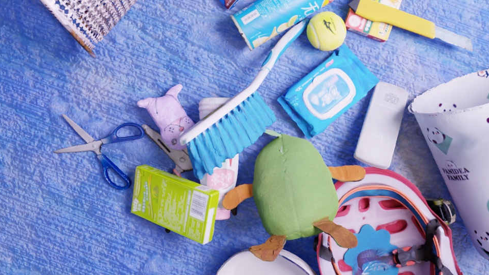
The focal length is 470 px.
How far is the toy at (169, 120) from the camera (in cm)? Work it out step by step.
Edge pixels: (160, 96), (182, 149)
Physical size ≈ 9.7 cm
Size in the image = √((182 - 160)² + (149 - 96)²) = 57 px
Distance from the camera = focal length × physical size / size in the image = 470 × 9.7 / 57 = 80.0 cm
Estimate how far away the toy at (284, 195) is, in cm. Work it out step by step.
Edge pixels: (223, 204), (364, 169)
Physical size ≈ 22.3 cm
Size in the image = √((364 - 223)² + (204 - 169)²) = 145 px
Distance from the camera = focal length × physical size / size in the image = 470 × 22.3 / 145 = 72.3 cm
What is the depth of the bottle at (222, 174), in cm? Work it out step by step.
Edge pixels: (217, 97), (219, 220)
Physical size ≈ 20.3 cm
Size in the image = √((219 - 217)² + (220 - 97)²) = 123 px
Distance from the camera = focal length × physical size / size in the image = 470 × 20.3 / 123 = 77.6 cm
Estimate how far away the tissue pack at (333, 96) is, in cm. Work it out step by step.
Edge pixels: (292, 120), (361, 62)
Physical size ≈ 15.2 cm
Size in the image = √((361 - 292)² + (120 - 62)²) = 90 px
Distance from the camera = focal length × physical size / size in the image = 470 × 15.2 / 90 = 79.4 cm
